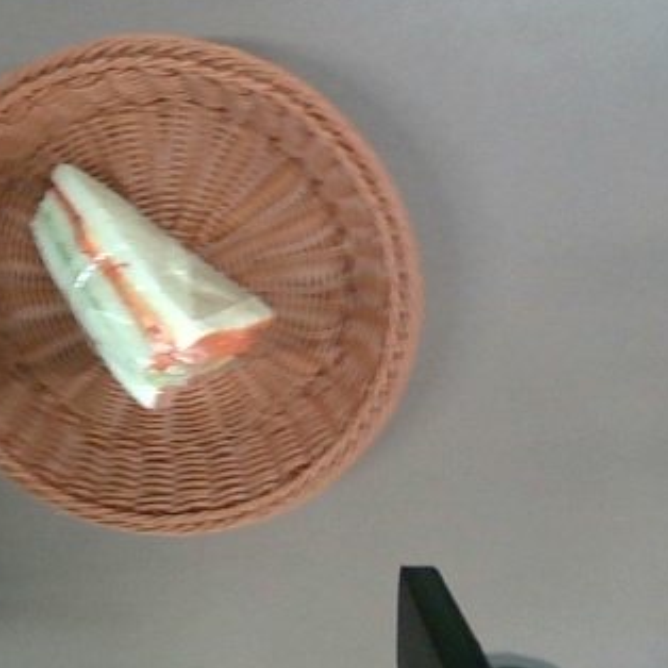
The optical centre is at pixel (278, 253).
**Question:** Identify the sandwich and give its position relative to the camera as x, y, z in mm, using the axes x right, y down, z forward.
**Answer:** (-68, 14, 412)

